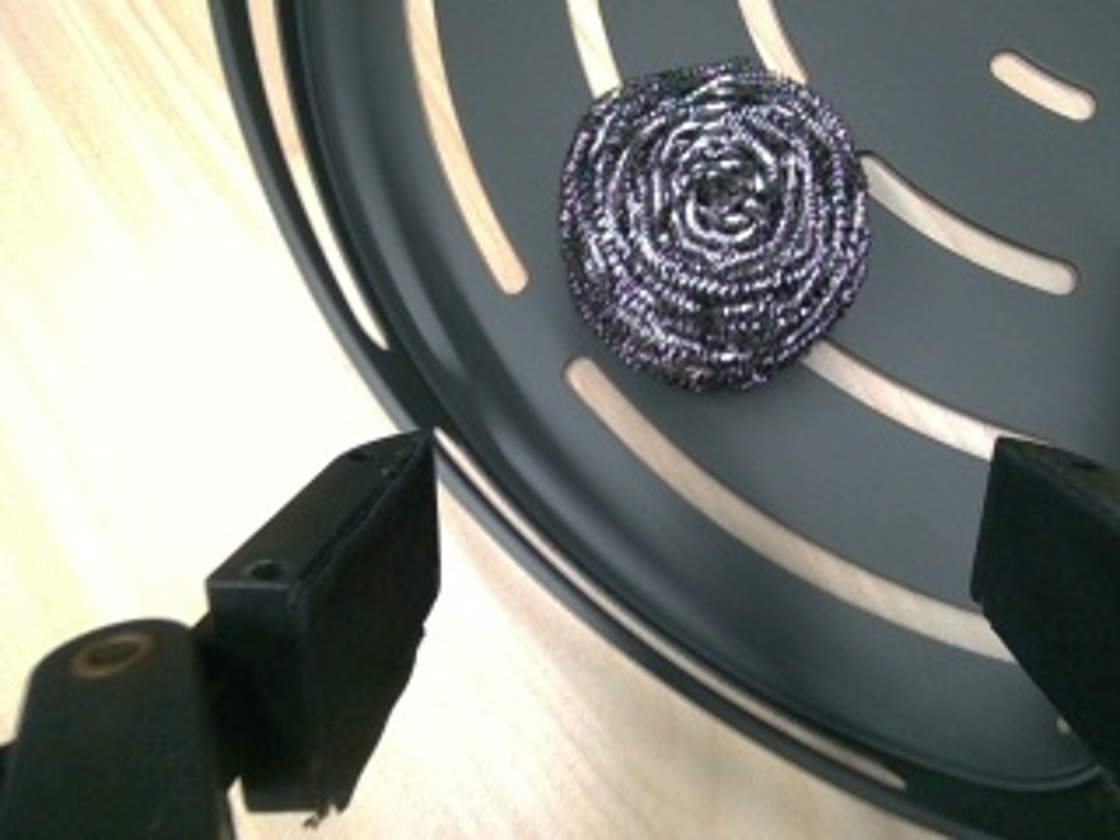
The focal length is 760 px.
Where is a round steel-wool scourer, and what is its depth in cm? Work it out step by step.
Pixel: (712, 180)
Endpoints: (695, 68), (734, 388)
Apparent size = sqrt((734 - 695)^2 + (388 - 68)^2) = 322 px
Real size: about 6.1 cm
Depth = focal length * real size / apparent size = 760 * 6.1 / 322 = 14.4 cm
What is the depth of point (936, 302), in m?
0.171
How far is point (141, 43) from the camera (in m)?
0.194
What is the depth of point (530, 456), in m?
0.173
